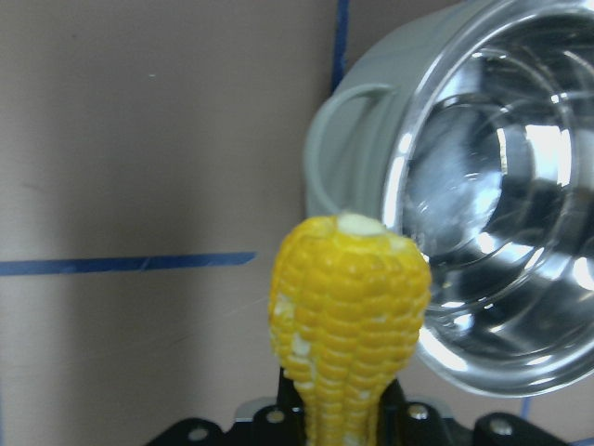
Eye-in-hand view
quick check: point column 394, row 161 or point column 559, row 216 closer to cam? point column 394, row 161
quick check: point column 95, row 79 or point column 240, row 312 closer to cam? point column 95, row 79
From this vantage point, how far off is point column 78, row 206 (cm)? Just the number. 30
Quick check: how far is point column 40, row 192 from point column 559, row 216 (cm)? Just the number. 39
